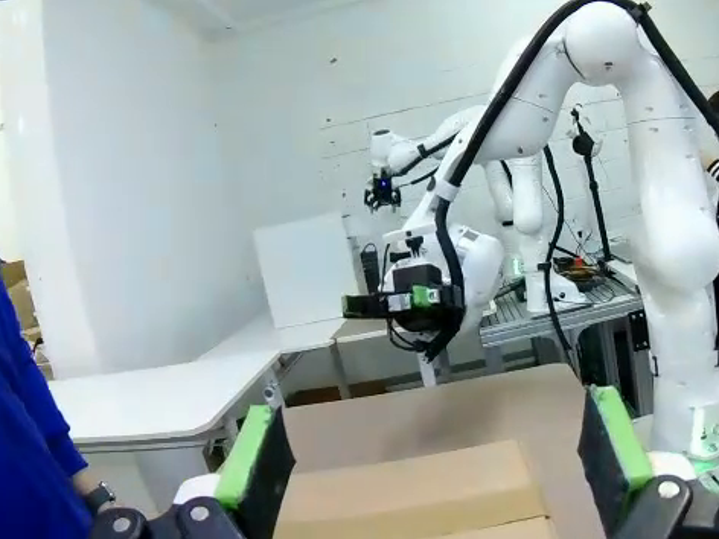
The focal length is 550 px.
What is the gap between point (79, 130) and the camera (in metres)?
1.869

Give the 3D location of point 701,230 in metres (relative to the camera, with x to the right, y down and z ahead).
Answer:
(0.460, -0.048, 0.648)

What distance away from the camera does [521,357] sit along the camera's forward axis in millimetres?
2374

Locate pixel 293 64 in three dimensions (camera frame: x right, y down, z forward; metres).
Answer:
(-0.402, -1.207, 3.114)

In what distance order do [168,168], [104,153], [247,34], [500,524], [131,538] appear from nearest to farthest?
[131,538]
[500,524]
[104,153]
[168,168]
[247,34]

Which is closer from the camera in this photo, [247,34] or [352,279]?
[352,279]

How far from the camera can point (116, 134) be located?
2.116m

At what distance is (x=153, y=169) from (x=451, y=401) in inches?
76.66

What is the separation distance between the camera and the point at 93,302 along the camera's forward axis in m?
1.870

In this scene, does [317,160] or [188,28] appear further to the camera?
[317,160]

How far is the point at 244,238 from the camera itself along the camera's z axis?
3.305 metres

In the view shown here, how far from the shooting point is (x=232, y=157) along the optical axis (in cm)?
322.9

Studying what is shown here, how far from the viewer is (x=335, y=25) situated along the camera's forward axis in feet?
10.030

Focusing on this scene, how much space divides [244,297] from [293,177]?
0.760 metres

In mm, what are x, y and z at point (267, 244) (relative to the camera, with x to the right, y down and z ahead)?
(-372, -99, 2212)

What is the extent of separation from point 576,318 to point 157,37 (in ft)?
7.550

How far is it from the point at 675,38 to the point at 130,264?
326.9cm

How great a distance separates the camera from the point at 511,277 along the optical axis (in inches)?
95.37

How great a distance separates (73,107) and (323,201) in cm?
166.8

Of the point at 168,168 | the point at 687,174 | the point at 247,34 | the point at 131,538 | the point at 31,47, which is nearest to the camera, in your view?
the point at 131,538

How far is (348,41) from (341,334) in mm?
1901

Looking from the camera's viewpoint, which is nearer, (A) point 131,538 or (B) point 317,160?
(A) point 131,538

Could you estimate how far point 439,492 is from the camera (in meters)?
0.453
